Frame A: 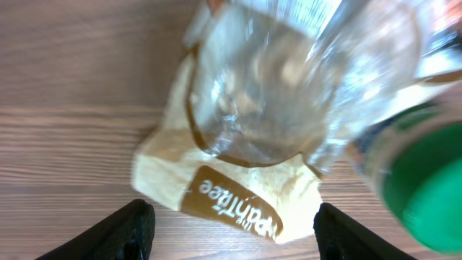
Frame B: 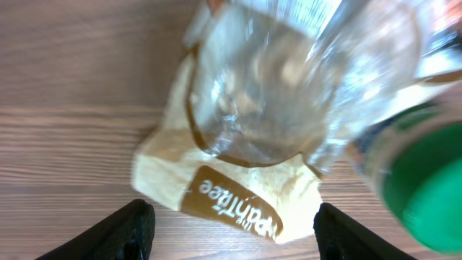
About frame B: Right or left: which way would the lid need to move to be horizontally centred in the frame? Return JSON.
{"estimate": "left"}
